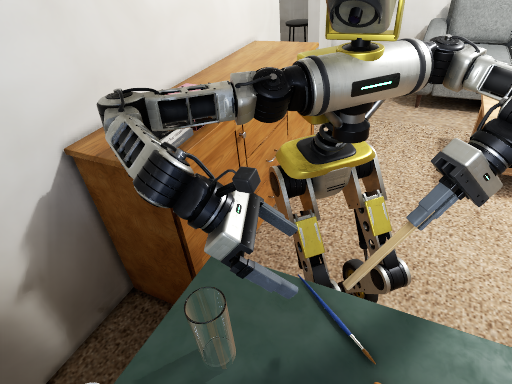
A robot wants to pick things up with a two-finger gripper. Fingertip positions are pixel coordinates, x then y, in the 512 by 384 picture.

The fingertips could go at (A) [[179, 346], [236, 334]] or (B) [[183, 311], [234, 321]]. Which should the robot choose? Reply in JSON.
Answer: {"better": "B", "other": "slips"}

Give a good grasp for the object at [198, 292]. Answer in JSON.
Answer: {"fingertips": [[181, 325], [234, 306]]}

